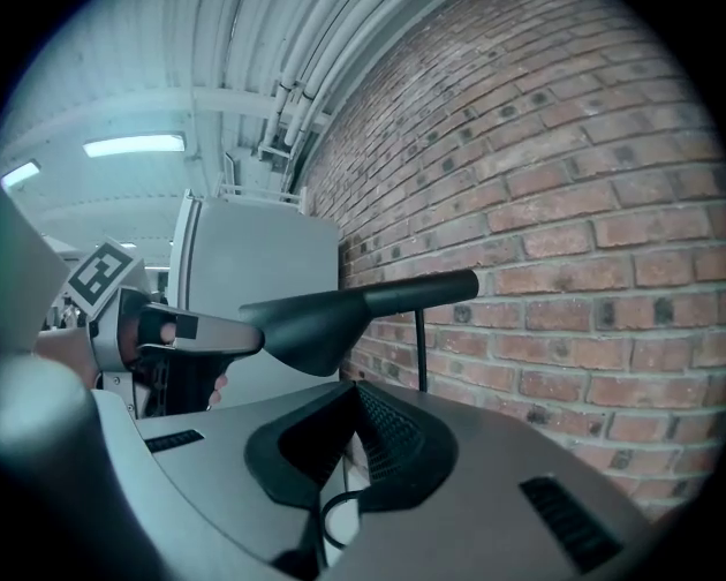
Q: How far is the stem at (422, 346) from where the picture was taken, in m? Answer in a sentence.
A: Measured from the camera, the stem at (422, 346) is 0.220 meters away.
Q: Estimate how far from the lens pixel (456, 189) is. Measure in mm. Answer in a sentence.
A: Measured from the camera, pixel (456, 189) is 327 millimeters away.
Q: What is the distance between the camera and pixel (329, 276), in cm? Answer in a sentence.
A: The camera is separated from pixel (329, 276) by 61.0 centimeters.
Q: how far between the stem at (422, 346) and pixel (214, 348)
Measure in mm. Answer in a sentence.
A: distance from the stem at (422, 346) to pixel (214, 348) is roughly 225 millimeters
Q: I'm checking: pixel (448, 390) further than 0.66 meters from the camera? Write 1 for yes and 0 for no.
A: 0
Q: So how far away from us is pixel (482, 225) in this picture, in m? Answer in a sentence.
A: The depth of pixel (482, 225) is 0.288 meters.
